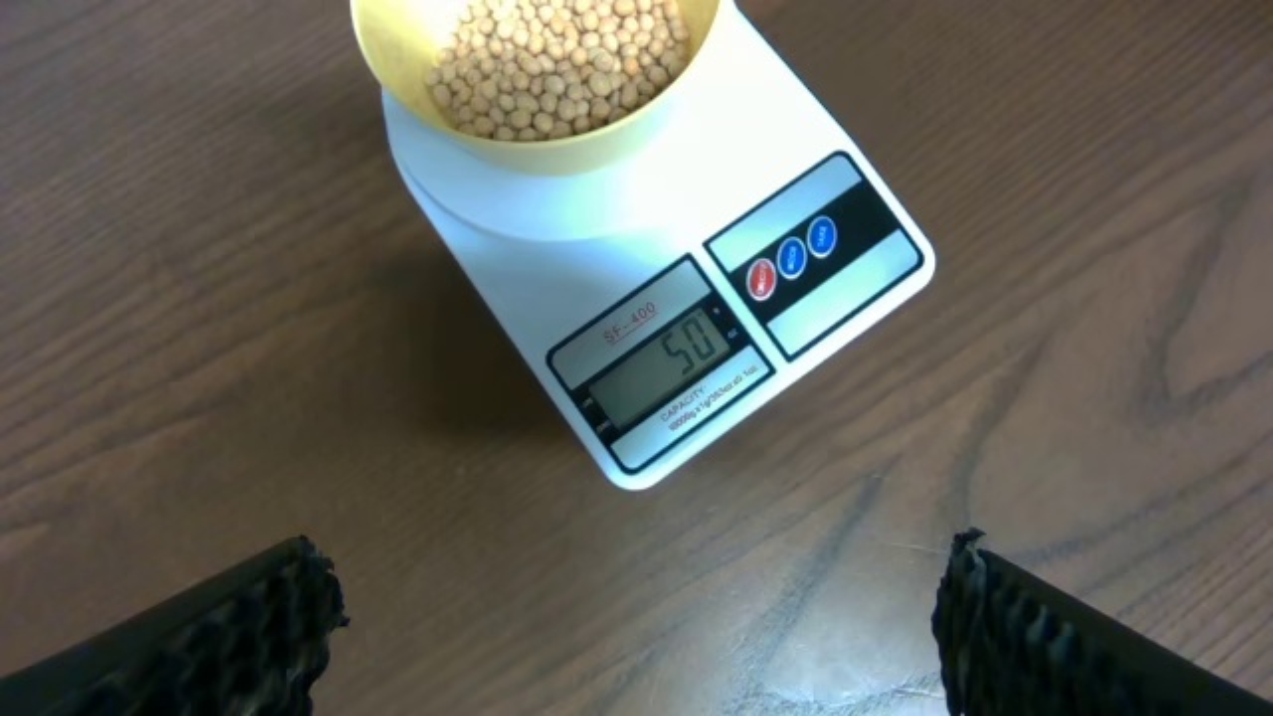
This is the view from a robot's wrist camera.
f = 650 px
Question: In the real world, how wide is the display? [mm] Leave out the unit.
Answer: 21

Question: Tell me the distance between the camera and the display. [mm] Leave out the unit.
Answer: 241

Question: How far is the bowl at (404, 28) from the display at (687, 349)? [mm] Leave out the unit.
Answer: 145

Question: Next: overall length of the display. [mm] Leave out the unit.
Answer: 51

